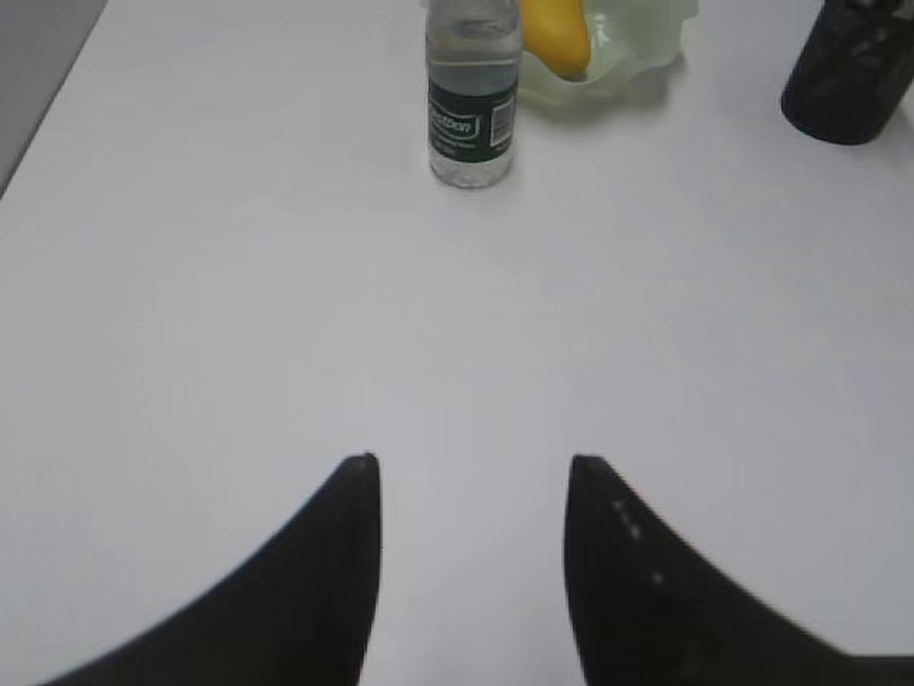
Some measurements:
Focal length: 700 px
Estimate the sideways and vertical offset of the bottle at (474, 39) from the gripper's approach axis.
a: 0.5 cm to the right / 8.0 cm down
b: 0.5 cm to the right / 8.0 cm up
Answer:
b
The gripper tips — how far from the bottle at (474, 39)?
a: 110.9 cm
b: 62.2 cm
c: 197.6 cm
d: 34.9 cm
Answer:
d
